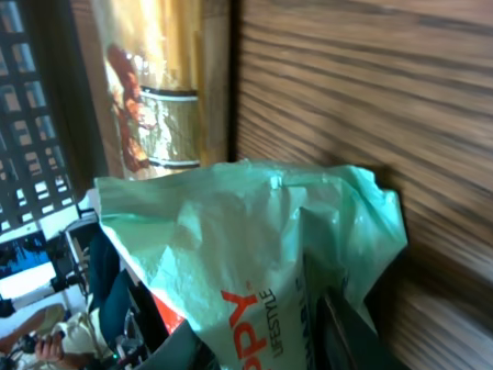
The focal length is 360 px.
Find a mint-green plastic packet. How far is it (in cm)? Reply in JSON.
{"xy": [241, 235], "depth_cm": 7.8}
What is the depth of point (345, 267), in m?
0.090
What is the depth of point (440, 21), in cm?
6.9
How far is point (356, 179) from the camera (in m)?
0.094
